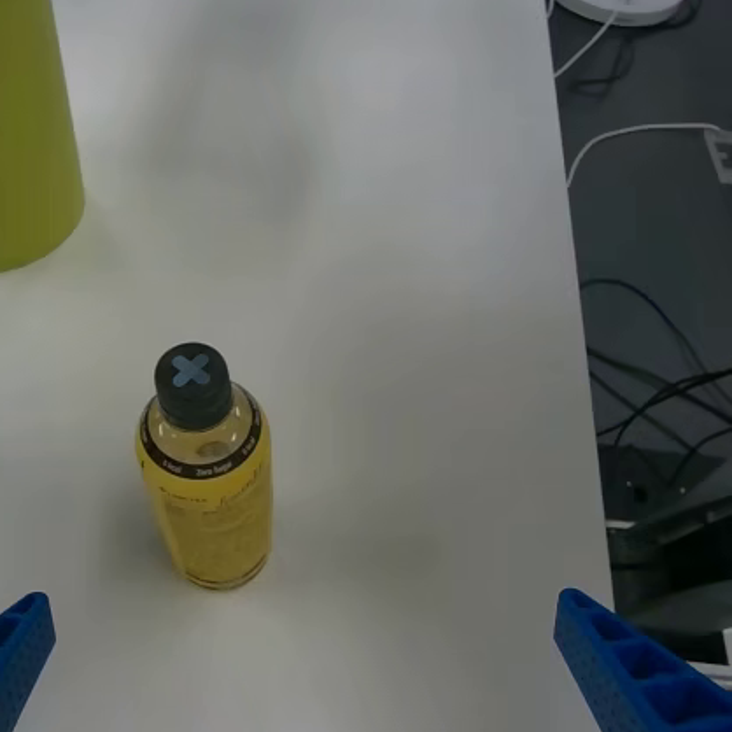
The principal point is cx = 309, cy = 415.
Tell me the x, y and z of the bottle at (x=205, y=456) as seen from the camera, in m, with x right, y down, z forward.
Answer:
(-0.044, 0.018, 0.296)
